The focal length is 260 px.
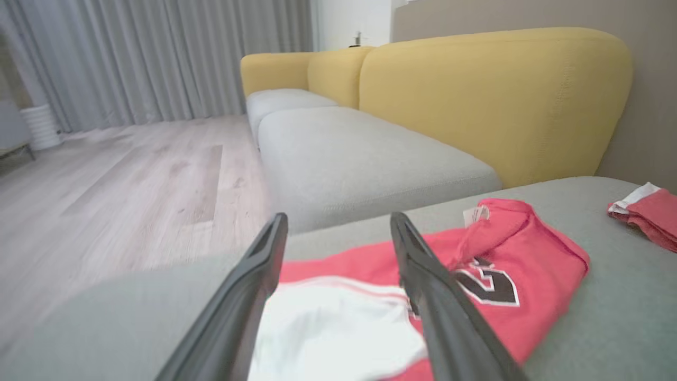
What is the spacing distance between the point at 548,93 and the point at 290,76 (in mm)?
2353

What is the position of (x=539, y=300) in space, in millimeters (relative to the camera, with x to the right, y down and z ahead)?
(176, 86, 222)

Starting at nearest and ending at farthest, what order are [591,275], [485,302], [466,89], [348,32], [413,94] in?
[485,302] → [591,275] → [466,89] → [413,94] → [348,32]

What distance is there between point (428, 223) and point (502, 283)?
156mm

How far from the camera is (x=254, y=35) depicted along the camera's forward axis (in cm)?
299.2

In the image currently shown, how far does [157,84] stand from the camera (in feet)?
9.40

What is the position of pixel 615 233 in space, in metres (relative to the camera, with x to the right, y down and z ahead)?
(0.391, 0.044, 0.349)

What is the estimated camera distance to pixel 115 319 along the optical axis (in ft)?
0.87

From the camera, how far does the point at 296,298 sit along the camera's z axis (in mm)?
228

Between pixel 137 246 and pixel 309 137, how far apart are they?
2.572 ft

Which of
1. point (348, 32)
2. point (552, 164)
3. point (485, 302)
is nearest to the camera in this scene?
point (485, 302)

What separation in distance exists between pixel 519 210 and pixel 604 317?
0.17 m

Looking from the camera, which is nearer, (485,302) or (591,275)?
(485,302)

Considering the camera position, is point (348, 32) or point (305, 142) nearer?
point (305, 142)

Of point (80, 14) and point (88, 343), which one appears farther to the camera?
point (80, 14)

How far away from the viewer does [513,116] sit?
2.217 feet

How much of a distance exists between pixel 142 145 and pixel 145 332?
2541 mm

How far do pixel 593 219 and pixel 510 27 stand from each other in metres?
0.92

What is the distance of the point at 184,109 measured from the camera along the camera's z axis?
3072 mm

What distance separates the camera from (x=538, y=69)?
60.8cm

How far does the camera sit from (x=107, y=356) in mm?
226

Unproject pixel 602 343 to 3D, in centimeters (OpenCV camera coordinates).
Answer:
(22.9, 12.3, 21.2)

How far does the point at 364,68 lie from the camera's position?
143.9cm
